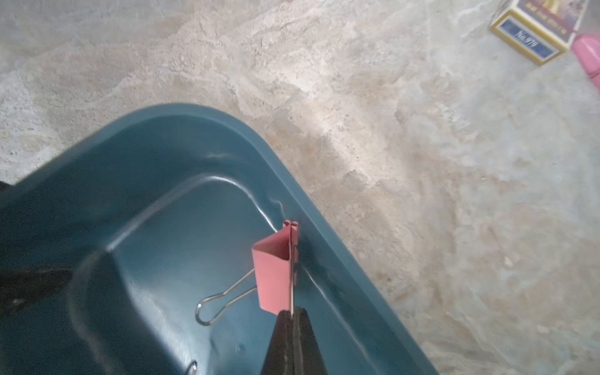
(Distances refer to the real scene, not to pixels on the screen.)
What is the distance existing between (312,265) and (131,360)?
0.416 feet

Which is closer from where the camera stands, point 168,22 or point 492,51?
point 168,22

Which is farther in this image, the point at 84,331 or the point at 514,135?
the point at 514,135

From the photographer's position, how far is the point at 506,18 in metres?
0.18

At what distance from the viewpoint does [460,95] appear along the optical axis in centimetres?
18.3

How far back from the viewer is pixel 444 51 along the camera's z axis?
0.19m

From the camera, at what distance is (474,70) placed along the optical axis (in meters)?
0.19

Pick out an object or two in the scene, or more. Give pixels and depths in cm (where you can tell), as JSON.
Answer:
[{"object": "small printed card box", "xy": [535, 32], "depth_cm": 18.0}, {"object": "pink binder clip", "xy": [274, 275]}]

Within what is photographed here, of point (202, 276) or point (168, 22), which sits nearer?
point (202, 276)

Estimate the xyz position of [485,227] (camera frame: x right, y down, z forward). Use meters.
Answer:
(0.159, 0.021, 0.171)

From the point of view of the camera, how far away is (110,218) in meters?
0.13

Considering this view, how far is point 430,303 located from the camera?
16.0 centimetres

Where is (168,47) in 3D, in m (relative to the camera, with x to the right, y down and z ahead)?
(-0.095, -0.110, 0.164)

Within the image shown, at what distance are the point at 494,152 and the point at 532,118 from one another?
0.05 m

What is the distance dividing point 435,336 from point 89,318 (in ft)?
0.78

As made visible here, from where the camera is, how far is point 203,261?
142mm

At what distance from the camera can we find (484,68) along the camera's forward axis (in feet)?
0.62
